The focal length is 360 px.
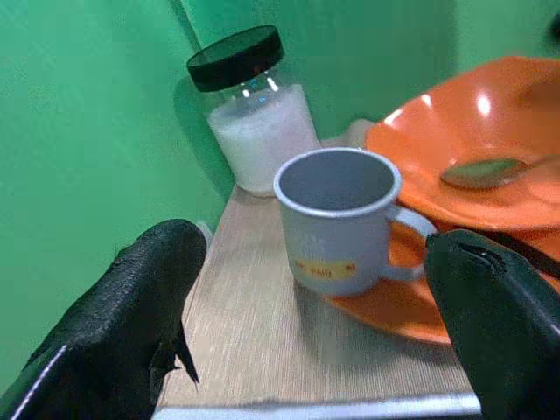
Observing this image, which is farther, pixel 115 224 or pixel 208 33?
pixel 208 33

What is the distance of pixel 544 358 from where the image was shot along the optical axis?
6.0 cm

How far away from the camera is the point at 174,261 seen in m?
0.082

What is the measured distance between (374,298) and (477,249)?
168 mm

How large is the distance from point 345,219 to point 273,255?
5.50 inches

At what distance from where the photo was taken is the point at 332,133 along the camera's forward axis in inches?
17.98

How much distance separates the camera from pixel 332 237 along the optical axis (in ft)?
0.673

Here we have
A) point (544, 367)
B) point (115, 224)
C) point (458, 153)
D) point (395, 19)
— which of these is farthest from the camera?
point (395, 19)

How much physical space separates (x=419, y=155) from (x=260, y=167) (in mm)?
155

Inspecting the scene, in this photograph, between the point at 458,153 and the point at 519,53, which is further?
the point at 519,53

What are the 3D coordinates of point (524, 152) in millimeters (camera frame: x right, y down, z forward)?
(204, -50, 295)

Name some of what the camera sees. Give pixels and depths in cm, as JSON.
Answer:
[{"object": "spoon", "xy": [489, 171], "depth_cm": 29.4}, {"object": "mug", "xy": [340, 220], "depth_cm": 19.7}]

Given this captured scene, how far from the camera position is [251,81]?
1.073ft

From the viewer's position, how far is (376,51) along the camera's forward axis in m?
0.394

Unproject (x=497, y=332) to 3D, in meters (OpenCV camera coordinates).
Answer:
(0.043, 0.023, 0.069)

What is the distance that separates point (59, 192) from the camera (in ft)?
0.745

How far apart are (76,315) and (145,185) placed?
25.4 cm

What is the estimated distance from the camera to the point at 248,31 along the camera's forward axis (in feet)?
1.182
